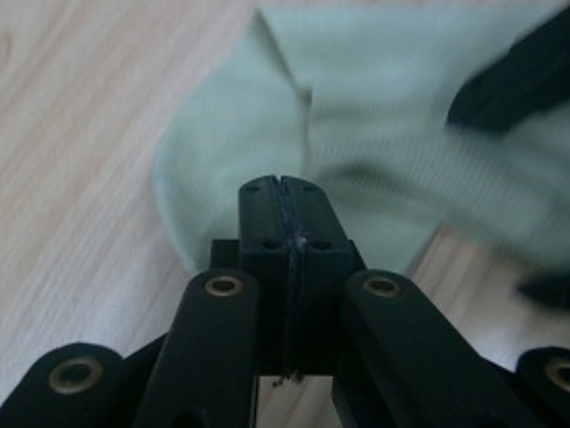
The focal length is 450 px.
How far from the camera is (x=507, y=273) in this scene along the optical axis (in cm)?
11.8

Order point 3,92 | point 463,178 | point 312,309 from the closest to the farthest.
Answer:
point 312,309 < point 463,178 < point 3,92

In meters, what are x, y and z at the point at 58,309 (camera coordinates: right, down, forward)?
(-0.061, 0.026, 0.116)

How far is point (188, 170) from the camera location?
0.112 metres

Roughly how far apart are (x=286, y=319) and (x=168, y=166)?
2.13 inches

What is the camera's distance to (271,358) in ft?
0.261

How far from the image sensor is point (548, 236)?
10.9cm

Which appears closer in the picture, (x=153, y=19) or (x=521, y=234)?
(x=521, y=234)

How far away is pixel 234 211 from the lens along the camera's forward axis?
107mm

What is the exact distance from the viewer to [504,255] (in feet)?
0.394

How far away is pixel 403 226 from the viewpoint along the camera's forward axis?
0.347 feet

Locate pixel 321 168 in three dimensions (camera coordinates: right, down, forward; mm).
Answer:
(8, -11, 111)

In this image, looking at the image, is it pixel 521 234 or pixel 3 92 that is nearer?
pixel 521 234

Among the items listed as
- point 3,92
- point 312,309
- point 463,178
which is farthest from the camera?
point 3,92

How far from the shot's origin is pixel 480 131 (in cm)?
11.2

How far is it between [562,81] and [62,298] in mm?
127

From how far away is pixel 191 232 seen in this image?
0.104 m

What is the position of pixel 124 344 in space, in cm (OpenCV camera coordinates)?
(-4.1, 3.3, 11.2)

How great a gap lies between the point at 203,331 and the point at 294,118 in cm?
7.4

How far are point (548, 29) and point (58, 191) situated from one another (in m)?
0.129

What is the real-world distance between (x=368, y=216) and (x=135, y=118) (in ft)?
0.260

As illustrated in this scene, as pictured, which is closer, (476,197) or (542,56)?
(542,56)

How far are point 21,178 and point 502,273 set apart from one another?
5.44 inches
